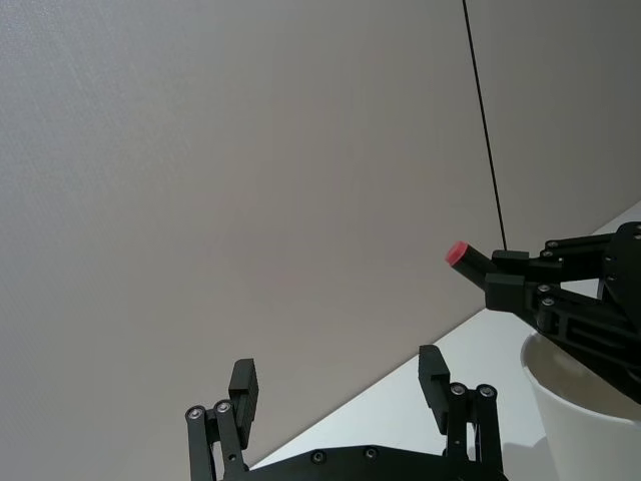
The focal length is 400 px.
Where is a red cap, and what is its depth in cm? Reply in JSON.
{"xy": [457, 251], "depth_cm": 20.6}
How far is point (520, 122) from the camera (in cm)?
46.5
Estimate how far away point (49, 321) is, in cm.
26.7
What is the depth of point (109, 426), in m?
0.292
